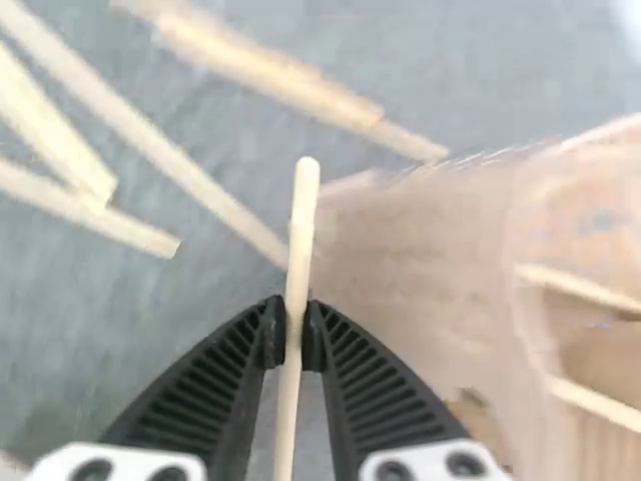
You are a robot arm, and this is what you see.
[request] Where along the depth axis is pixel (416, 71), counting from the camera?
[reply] 29.0 cm.
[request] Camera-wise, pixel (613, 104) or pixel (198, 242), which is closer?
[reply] Pixel (198, 242).
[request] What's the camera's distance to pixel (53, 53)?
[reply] 20.2 cm.
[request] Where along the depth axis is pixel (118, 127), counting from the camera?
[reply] 21.5 cm.
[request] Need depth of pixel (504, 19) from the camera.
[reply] 32.2 cm.
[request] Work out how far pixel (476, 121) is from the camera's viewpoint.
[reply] 31.6 cm.
